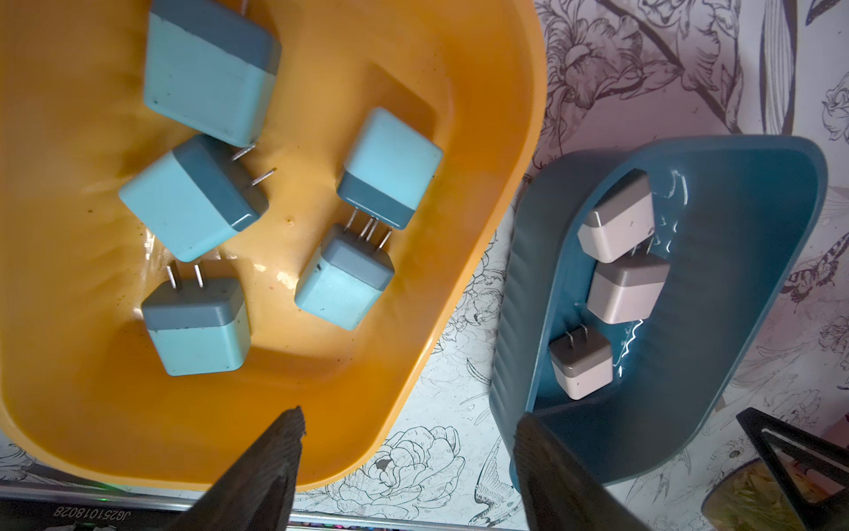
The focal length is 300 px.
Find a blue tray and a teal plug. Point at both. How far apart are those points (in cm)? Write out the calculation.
Blue tray: at (738, 190), depth ≈ 18.2 cm
Teal plug: at (349, 271), depth ≈ 16.3 cm
Difference across the image ≈ 23.9 cm
Depth difference = 18.2 - 16.3 = 1.9 cm
Straight-line distance = √(difference across the image² + depth difference²) = √(23.9² + 1.9²) = 24.0 cm
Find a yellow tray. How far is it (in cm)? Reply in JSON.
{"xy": [446, 61], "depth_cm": 15.5}
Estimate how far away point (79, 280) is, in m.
0.132
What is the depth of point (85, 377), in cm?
14.4
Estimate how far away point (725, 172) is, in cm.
18.2
